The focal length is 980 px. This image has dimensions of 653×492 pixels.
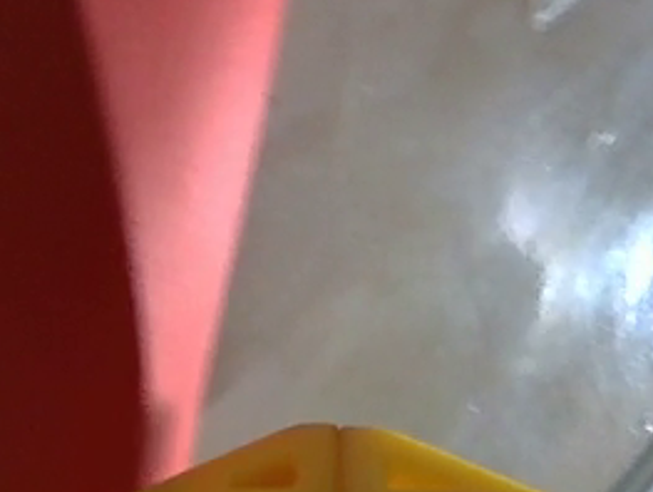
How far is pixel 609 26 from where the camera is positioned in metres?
0.14

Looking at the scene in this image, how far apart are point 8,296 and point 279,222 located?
1.50 inches

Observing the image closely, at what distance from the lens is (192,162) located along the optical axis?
7.4 centimetres

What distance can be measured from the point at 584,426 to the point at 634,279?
0.03m

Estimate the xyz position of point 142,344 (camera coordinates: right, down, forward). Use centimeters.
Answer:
(-1.4, 0.7, 7.6)

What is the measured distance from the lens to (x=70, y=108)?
0.07 m

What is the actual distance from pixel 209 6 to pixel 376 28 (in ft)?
0.13

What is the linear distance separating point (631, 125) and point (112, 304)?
0.328 feet

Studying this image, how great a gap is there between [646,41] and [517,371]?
5.3 centimetres

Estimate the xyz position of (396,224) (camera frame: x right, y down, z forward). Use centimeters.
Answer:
(0.8, -0.3, 11.9)

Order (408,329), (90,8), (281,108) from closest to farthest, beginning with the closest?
(90,8)
(281,108)
(408,329)

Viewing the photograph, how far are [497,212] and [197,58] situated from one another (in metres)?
0.07

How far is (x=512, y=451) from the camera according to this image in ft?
0.52

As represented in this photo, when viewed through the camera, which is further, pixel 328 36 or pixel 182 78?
pixel 328 36

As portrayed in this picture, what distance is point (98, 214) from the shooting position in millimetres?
71

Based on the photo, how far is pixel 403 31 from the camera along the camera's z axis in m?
0.11

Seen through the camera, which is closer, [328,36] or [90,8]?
[90,8]

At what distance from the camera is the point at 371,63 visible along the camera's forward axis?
107mm

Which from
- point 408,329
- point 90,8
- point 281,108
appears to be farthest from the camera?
point 408,329

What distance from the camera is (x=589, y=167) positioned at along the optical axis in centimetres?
14.5

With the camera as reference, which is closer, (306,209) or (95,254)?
(95,254)

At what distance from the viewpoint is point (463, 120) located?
12.1cm

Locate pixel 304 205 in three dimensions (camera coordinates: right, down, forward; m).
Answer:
(-0.002, -0.005, 0.107)
